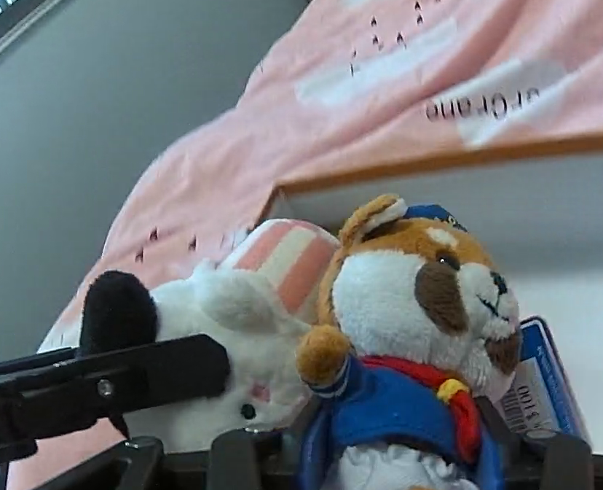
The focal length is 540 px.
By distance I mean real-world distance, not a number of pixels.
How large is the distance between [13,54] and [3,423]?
1.569 m

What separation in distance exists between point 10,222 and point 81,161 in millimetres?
287

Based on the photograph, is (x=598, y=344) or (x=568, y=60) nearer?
(x=598, y=344)

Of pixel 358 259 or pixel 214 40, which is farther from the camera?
pixel 214 40

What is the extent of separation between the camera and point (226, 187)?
656mm

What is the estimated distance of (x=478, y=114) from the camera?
1.736ft

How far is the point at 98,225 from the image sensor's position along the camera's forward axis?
160.0cm

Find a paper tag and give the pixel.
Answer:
(540, 389)

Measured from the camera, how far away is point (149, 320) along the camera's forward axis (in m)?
0.172

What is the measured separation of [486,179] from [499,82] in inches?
7.96

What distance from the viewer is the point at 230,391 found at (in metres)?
0.170

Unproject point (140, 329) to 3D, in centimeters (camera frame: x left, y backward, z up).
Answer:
(5.3, -17.0, -2.6)

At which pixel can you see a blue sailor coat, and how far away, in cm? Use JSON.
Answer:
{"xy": [392, 410], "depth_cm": 10.5}

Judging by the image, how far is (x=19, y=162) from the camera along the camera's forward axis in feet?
4.586

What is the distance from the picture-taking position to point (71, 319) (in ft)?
1.860

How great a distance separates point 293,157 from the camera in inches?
23.93

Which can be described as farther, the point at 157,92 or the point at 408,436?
the point at 157,92

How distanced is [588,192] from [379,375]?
28.9 cm

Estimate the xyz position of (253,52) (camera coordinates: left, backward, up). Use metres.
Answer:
(0.206, -2.028, 0.740)
